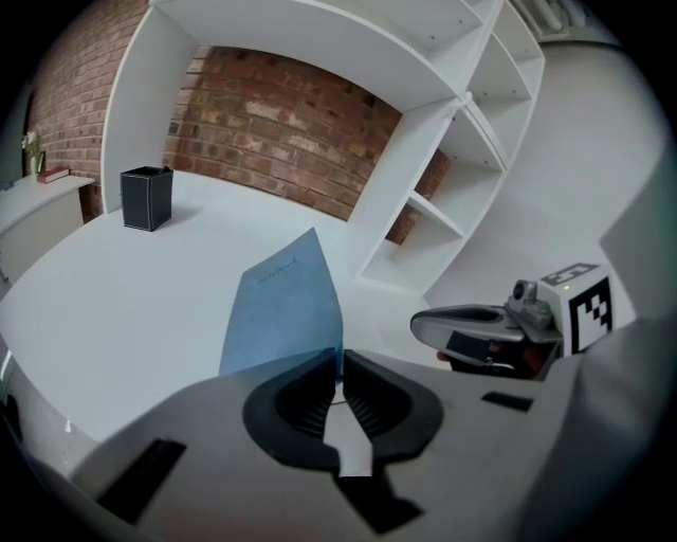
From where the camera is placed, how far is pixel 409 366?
74 millimetres

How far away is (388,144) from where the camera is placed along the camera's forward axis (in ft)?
1.35

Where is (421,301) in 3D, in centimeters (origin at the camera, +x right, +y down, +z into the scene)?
(28.6, 10.5, 51.2)

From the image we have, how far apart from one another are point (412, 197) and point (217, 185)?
0.56 m

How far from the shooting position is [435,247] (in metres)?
0.51

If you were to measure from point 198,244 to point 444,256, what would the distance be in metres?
0.67

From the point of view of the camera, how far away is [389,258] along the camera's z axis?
67.0 cm

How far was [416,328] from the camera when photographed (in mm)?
150

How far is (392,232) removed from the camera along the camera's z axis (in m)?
0.71

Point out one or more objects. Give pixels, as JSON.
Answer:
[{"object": "blue cover", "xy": [286, 313]}]

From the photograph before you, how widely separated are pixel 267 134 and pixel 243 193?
212 millimetres

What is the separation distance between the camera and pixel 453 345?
0.12m

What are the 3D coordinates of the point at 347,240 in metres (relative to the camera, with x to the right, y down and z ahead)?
(0.029, -0.099, 0.520)

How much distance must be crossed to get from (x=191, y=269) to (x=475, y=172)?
79.6 cm

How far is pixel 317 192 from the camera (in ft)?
1.82

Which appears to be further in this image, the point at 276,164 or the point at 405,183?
the point at 276,164

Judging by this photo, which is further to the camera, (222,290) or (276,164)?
(276,164)

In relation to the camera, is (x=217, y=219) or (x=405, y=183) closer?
(x=405, y=183)
